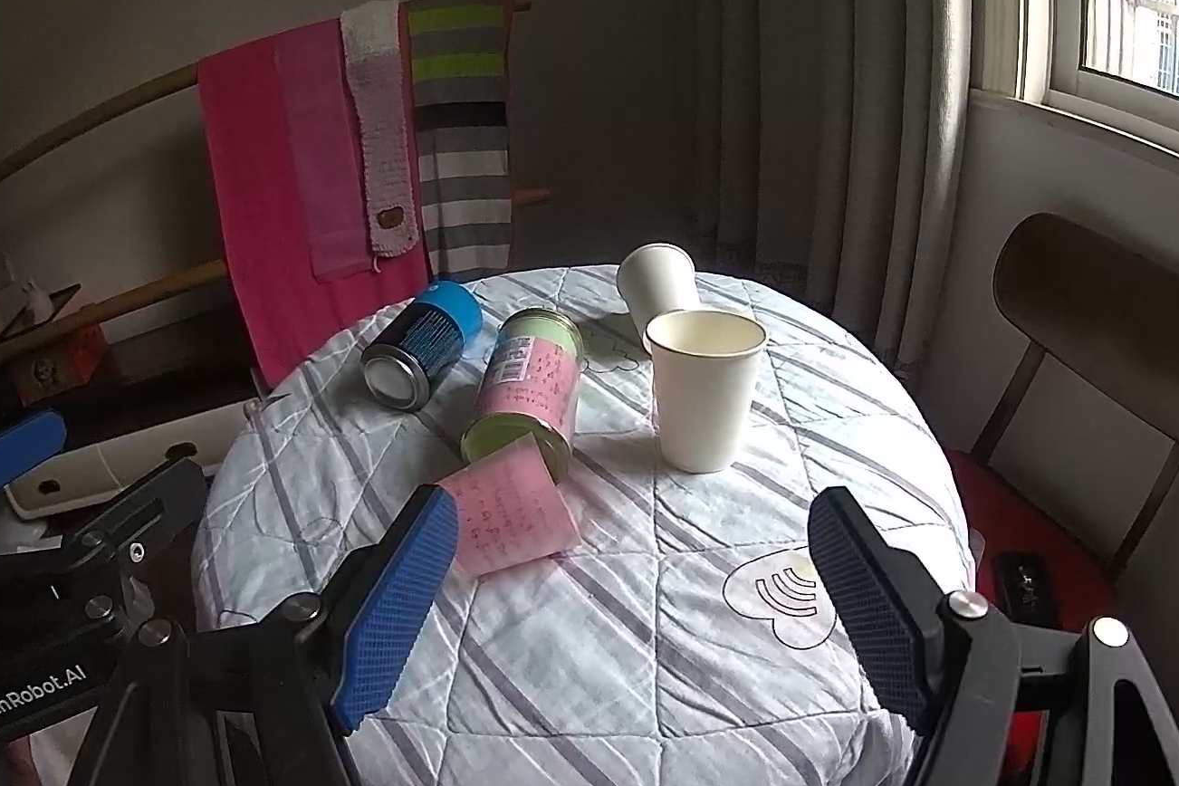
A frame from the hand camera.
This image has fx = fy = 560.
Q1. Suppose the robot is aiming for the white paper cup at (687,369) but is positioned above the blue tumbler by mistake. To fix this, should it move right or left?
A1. right

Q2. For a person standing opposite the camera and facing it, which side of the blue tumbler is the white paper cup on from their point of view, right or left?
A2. left

